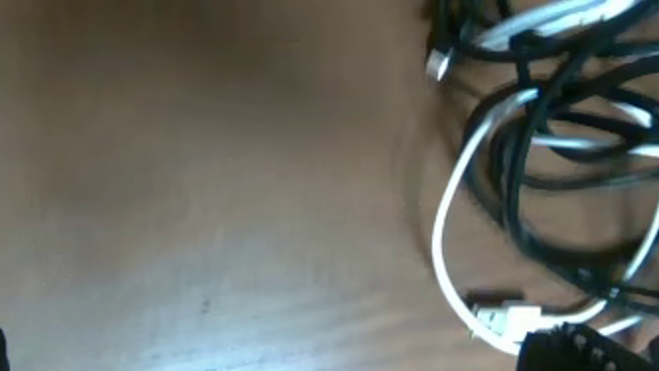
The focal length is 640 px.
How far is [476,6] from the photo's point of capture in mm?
256

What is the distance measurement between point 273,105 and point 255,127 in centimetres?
1.1

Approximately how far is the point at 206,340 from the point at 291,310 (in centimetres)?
3.2

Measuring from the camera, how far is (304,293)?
0.238 meters

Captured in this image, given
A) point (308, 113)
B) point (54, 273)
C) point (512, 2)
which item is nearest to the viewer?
point (54, 273)

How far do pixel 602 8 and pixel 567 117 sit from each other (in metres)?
0.048

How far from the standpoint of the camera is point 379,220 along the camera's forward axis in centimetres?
24.6

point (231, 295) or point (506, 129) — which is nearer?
point (231, 295)

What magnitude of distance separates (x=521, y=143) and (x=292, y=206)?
0.287 feet

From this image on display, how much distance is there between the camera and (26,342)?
21.3 cm

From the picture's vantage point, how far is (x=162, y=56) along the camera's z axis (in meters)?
0.224

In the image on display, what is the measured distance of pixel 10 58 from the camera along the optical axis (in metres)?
0.211

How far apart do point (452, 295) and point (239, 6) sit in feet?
0.441

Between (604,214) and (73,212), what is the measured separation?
0.206 m

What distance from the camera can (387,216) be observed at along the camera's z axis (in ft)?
0.809

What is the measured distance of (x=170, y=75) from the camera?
0.739ft

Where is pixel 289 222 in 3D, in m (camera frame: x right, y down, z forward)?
(-0.015, 0.013, 0.237)

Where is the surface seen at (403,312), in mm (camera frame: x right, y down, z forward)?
(27, 47, 248)

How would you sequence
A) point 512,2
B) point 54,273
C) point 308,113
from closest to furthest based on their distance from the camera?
point 54,273, point 308,113, point 512,2

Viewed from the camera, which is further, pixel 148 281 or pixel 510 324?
pixel 510 324

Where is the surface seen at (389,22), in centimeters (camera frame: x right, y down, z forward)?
(2.3, -6.3, 24.7)

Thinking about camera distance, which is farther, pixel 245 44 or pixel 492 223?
pixel 492 223

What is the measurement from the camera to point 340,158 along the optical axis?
0.242 metres
